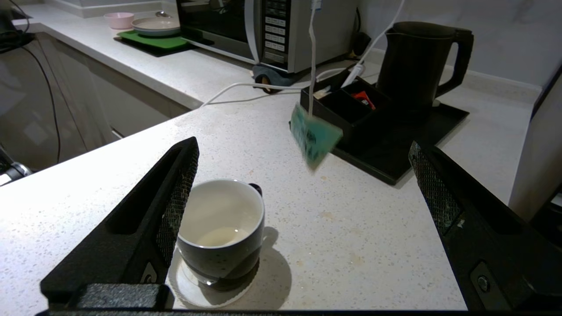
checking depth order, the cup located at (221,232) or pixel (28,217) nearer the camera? the cup located at (221,232)
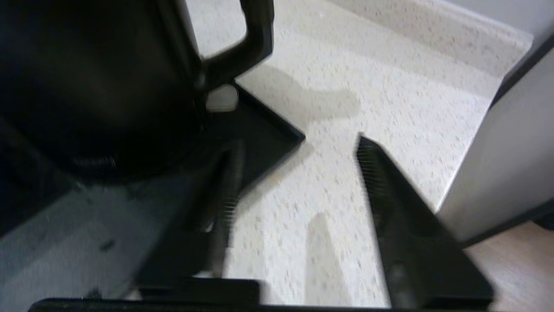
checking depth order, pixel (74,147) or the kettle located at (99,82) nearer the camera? the kettle located at (99,82)
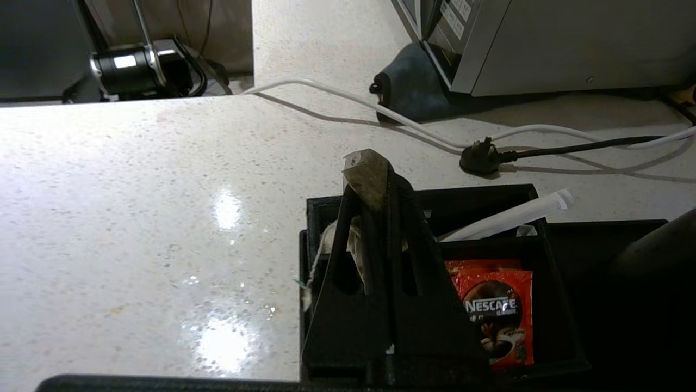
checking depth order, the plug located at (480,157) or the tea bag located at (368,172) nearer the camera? the tea bag
